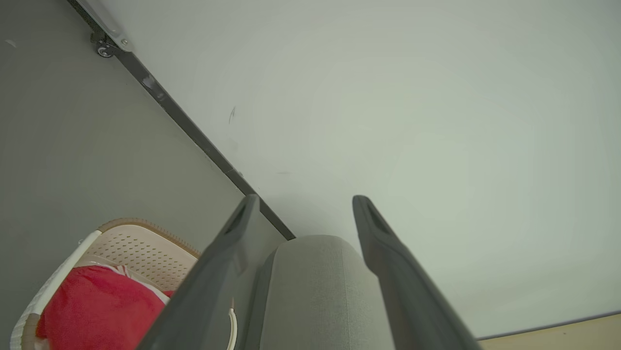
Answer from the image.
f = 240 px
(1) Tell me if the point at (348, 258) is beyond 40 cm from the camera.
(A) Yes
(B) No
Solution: (A)
